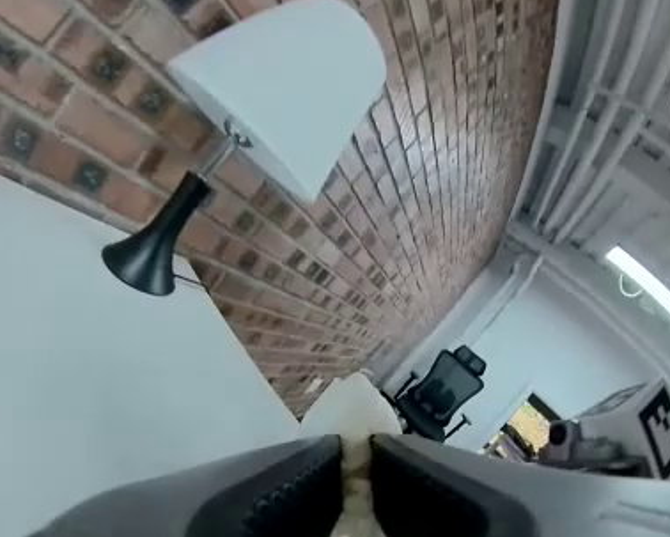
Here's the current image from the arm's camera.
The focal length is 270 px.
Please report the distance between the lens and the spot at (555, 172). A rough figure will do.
156 centimetres
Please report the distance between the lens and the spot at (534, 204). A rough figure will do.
230 centimetres
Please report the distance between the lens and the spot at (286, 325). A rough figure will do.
79 centimetres
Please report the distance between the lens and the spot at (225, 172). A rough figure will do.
41 centimetres
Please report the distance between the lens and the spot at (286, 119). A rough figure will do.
22 centimetres
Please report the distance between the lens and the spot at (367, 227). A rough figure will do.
78 centimetres
